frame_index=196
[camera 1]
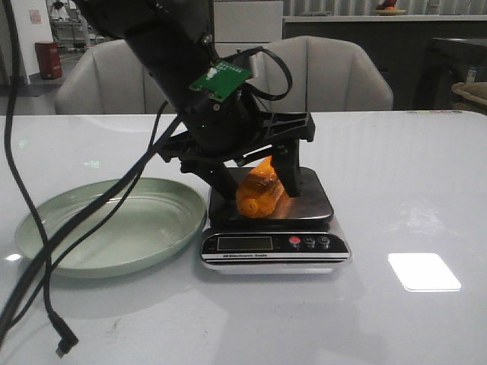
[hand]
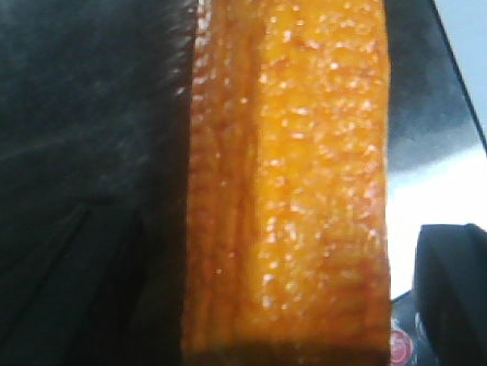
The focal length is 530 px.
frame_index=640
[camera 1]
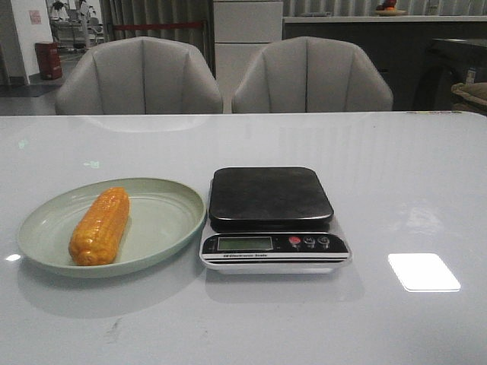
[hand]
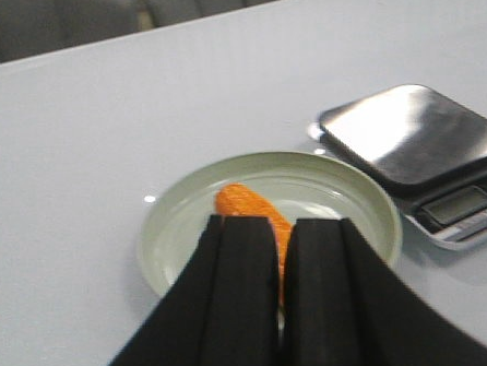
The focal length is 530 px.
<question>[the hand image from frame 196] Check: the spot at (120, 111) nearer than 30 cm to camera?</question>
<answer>yep</answer>
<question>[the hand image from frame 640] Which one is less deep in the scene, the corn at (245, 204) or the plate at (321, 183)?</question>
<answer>The corn at (245, 204) and the plate at (321, 183) differ in depth, and the closer of them is the corn.</answer>
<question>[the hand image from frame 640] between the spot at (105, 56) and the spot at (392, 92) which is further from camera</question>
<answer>Between the spot at (105, 56) and the spot at (392, 92), the greater distance from the camera belongs to the spot at (105, 56).</answer>
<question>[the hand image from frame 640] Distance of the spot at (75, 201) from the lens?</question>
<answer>The spot at (75, 201) sits 51.0 cm from the camera.</answer>
